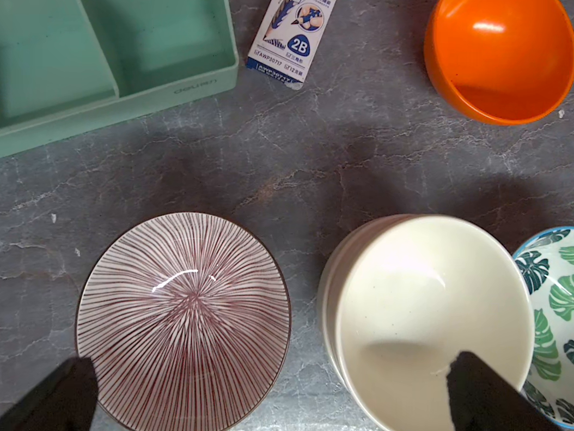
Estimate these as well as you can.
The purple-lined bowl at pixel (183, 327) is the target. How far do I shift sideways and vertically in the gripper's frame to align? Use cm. left 5.6, then down 10.8
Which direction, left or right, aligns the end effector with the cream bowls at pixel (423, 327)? right
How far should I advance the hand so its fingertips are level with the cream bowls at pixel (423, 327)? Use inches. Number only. 4.4
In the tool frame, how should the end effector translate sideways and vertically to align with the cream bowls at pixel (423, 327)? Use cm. right 10.4, then down 11.5
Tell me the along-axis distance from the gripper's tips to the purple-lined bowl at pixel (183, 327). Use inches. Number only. 4.2
